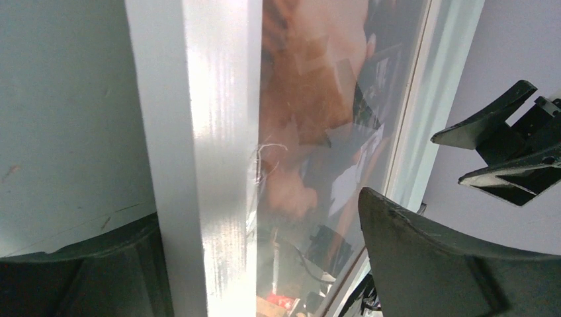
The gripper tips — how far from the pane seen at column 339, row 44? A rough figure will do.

12 centimeters

